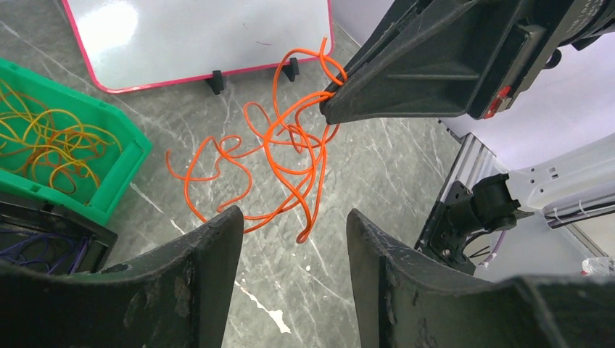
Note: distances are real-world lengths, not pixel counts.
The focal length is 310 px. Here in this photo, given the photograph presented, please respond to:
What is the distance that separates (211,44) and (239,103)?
3.93 inches

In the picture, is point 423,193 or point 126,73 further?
point 423,193

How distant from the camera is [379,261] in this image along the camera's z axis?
85mm

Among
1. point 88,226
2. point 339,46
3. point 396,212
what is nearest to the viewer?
point 88,226

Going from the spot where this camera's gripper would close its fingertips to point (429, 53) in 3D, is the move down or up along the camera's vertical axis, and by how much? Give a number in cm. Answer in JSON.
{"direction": "up", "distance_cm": 7.8}

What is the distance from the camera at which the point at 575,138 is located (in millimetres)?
675

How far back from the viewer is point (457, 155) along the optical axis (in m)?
0.738

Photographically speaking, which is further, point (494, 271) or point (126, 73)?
point (494, 271)

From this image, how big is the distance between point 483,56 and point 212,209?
1.217 ft

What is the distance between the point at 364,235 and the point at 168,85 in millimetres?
455

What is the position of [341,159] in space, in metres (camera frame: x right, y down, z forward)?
(0.063, -0.031, 0.576)

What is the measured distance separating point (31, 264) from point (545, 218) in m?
0.977

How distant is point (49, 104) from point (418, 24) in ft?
1.336

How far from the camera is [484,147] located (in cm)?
79.6

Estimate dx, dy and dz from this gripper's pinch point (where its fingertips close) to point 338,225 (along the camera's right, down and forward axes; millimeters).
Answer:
(58, 63, 362)

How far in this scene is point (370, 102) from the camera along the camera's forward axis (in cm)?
16.3

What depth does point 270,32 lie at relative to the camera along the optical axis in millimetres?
537

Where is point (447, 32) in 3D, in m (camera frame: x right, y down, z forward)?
(0.067, -0.068, 0.147)

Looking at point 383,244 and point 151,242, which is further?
point 151,242

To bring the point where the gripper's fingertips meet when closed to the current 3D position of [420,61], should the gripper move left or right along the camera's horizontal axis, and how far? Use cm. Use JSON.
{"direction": "right", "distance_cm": 6.2}

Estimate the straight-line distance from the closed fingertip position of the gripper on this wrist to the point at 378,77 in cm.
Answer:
7.8

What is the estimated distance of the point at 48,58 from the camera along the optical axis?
42.6cm

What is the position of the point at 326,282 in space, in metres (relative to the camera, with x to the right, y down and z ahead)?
(0.029, 0.157, 0.461)

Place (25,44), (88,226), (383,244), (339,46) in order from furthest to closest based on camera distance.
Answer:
(339,46), (25,44), (88,226), (383,244)

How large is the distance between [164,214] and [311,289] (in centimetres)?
22.5

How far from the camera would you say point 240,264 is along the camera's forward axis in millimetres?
419

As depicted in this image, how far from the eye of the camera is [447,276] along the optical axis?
2.78 inches
